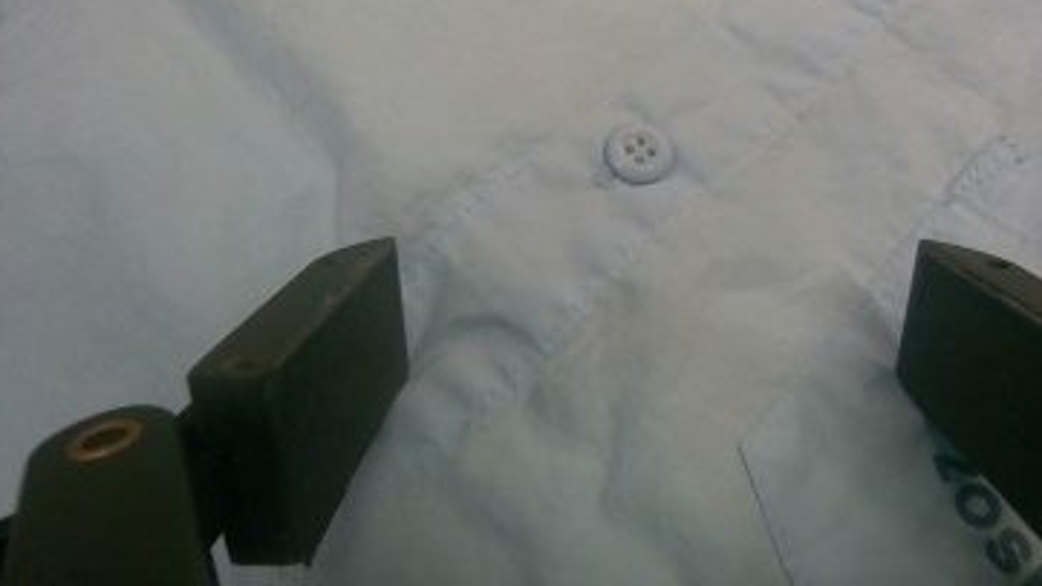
Q: Before I do anything, I need to know how wide the button at pixel (636, 145) is.
A: Around 0.5 inches across.
Q: How far from the shirt at pixel (301, 73) is the button at pixel (636, 145)?
A: They're about 2.7 inches apart.
Q: Where along the depth axis is the shirt at pixel (301, 73), counting from the camera?
A: 5.0 inches.
Q: What depth does the camera see the button at pixel (636, 145) at?
A: Looks like 4.6 inches.
